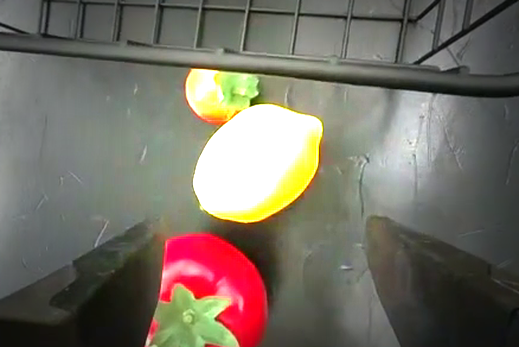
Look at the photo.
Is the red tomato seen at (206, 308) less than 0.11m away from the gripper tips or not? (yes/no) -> Yes.
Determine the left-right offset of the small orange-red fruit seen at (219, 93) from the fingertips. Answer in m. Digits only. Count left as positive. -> +0.017
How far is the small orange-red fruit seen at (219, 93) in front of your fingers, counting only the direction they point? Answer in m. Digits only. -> 0.095
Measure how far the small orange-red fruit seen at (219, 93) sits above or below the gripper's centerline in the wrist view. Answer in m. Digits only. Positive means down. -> -0.023
